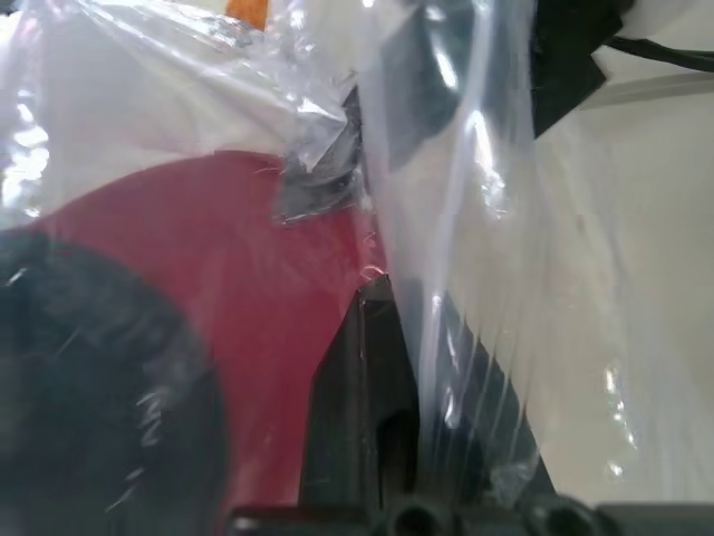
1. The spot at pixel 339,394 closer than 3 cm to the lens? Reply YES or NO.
NO
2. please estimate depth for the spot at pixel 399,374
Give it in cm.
6.8 cm or so.
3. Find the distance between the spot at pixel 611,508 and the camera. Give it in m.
Maybe 0.051 m.
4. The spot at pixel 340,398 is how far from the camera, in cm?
Maybe 6.4 cm.
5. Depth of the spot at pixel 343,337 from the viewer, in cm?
About 7.3 cm from the camera.
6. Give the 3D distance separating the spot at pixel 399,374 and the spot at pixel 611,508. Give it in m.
Roughly 0.031 m in a straight line.
